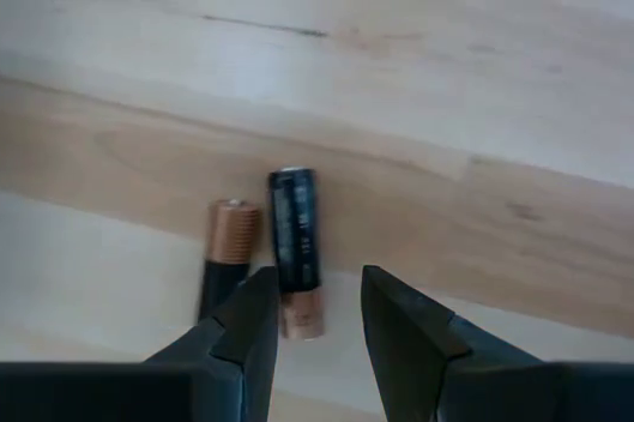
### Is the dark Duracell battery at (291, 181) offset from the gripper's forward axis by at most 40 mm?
yes

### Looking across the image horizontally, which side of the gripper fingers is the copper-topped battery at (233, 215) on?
left

